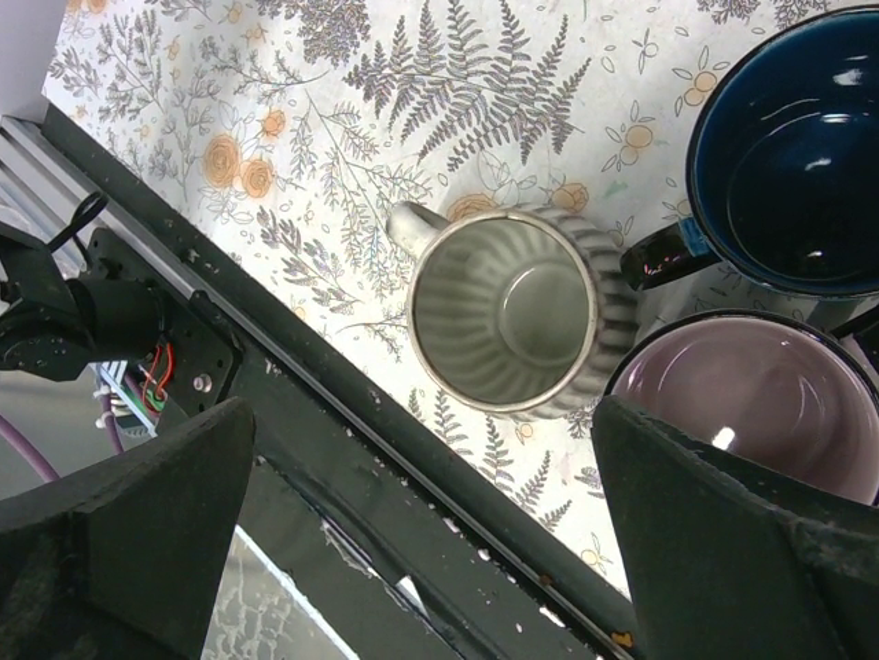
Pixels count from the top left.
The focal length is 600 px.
[request] To lose sight of the navy cup near 846,147 as quickly as possible by panning, which way should the camera go, right or left?
[reply] Left.
[request] If someone who confuses left with right were asked to point at the object on the right here, which would they point at, the navy cup near 846,147 or the ribbed grey-white mug near 523,323?
[reply] The ribbed grey-white mug.
